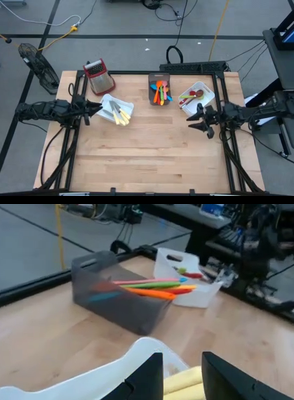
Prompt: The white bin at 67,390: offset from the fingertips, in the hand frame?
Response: 109 millimetres left, 96 millimetres down, 102 millimetres forward

